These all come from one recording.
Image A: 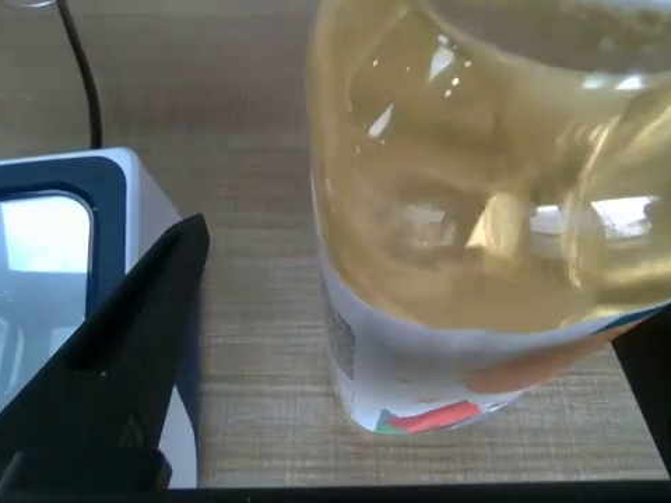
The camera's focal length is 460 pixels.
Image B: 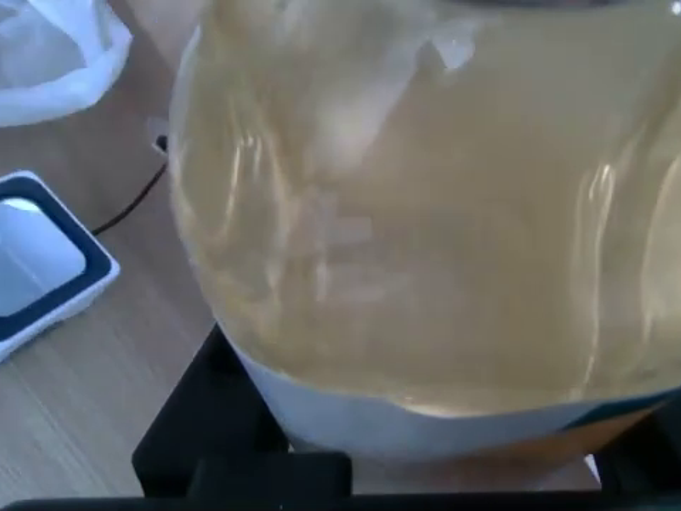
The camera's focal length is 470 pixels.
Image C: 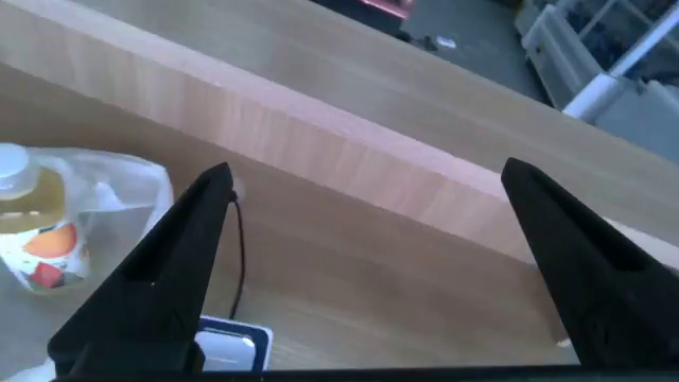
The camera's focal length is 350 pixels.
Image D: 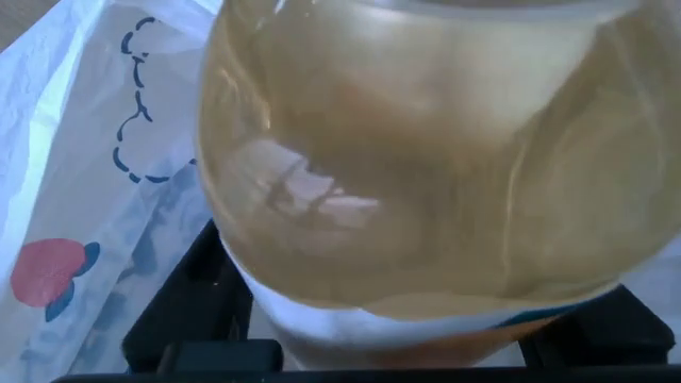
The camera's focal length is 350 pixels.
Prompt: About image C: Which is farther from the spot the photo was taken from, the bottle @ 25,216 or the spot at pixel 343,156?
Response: The spot at pixel 343,156.

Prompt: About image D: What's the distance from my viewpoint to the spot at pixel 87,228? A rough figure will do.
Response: 13 centimeters.

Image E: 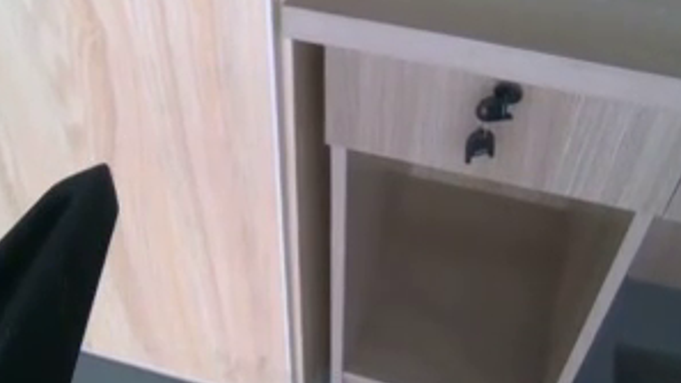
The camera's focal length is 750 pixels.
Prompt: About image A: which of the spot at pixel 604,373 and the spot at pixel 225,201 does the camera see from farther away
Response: The spot at pixel 225,201.

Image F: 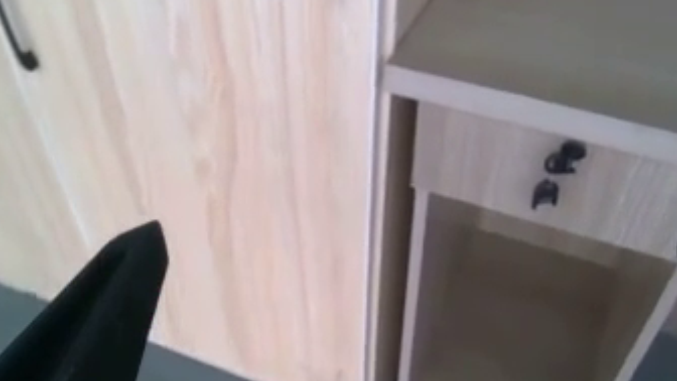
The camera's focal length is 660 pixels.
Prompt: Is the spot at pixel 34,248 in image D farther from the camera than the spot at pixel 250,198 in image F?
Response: No.

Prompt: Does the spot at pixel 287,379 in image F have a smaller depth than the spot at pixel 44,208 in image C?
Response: No.

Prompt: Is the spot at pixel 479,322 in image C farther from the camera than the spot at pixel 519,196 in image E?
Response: No.

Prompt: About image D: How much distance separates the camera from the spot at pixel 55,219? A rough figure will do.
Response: 12 centimeters.

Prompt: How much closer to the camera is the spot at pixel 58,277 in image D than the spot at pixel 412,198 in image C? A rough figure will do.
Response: 44 centimeters.

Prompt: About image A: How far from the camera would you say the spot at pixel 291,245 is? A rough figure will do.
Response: 21 centimeters.

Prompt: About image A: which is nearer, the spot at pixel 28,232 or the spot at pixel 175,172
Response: The spot at pixel 28,232.

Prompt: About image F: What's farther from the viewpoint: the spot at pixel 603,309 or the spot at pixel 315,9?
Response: The spot at pixel 603,309.

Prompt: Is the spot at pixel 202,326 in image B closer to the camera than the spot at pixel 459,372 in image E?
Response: Yes.

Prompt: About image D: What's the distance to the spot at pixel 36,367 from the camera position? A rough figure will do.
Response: 12 centimeters.

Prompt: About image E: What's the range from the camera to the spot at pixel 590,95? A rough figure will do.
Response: 54 centimeters.

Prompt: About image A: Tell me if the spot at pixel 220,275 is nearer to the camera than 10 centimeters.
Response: No.

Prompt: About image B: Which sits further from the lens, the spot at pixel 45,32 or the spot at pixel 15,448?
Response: The spot at pixel 45,32.

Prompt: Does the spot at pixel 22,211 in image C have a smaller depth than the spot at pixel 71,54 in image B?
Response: Yes.

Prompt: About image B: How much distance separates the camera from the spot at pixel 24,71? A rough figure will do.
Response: 43 centimeters.

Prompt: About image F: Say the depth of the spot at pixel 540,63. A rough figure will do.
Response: 59 centimeters.

